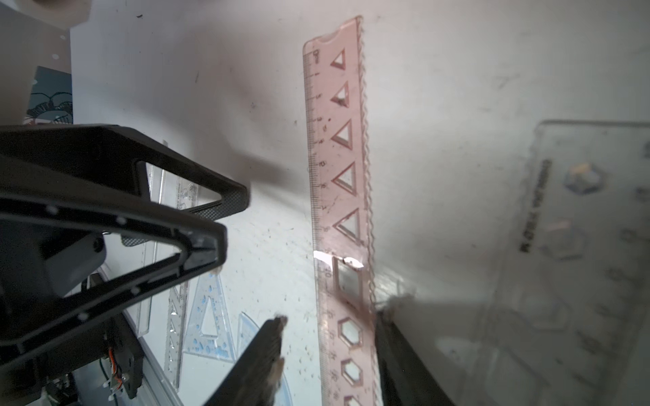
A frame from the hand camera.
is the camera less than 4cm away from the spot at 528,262 nope
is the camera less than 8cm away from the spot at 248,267 nope
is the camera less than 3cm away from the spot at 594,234 nope
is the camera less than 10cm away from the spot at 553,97 yep
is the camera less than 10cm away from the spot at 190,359 nope
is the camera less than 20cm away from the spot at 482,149 yep
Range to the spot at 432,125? 8.3cm
